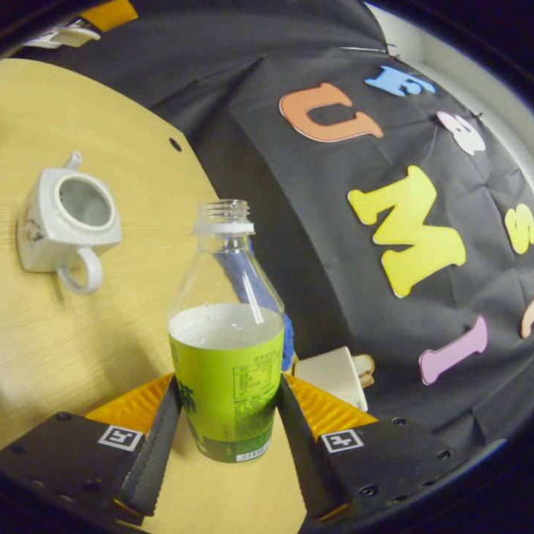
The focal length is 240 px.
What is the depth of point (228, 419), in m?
0.104
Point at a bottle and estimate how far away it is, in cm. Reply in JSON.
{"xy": [227, 310], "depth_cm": 10.3}
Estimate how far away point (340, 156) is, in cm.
61.7
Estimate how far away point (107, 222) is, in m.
0.141
